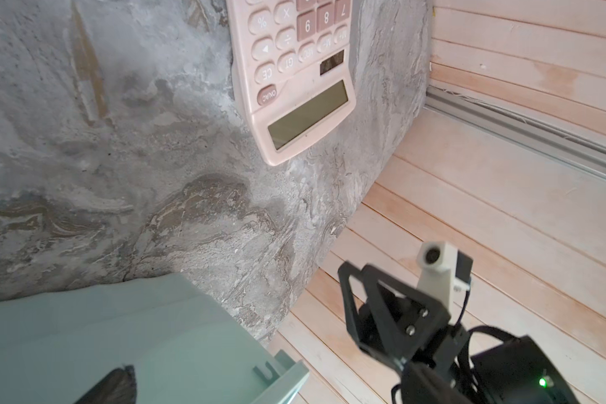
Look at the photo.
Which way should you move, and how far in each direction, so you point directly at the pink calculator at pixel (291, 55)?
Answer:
1.7cm to the right / 9.3cm up
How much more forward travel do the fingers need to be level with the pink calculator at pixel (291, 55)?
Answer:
16.7cm
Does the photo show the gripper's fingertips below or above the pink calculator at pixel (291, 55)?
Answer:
below
